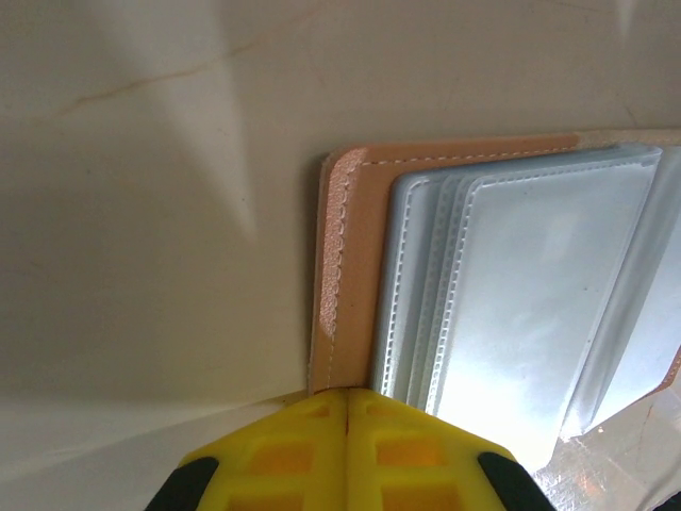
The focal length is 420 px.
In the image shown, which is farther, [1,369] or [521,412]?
[521,412]

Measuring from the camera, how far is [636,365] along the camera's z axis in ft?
0.467

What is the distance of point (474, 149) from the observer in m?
0.077

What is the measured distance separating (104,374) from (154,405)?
0.011m

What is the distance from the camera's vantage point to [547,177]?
8.0 cm

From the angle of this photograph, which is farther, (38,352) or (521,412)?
(521,412)

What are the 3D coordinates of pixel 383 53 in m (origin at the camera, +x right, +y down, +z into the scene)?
(0.007, -0.032, 0.066)

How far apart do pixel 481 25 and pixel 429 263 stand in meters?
0.042

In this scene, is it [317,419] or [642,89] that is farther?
[642,89]

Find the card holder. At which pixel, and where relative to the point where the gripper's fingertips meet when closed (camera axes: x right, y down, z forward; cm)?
(349, 256), offset (0.0, -3.5, -2.0)

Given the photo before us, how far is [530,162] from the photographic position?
0.081 metres

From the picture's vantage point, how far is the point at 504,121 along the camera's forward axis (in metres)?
0.082

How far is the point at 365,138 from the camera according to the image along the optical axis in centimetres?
7.1

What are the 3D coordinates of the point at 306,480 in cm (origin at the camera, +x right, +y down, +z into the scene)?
(-0.5, 3.2, 5.8)

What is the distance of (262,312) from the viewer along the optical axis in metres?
0.076

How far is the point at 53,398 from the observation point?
6.5 centimetres

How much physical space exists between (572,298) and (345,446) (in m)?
0.069

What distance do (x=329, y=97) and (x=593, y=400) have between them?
0.426 ft
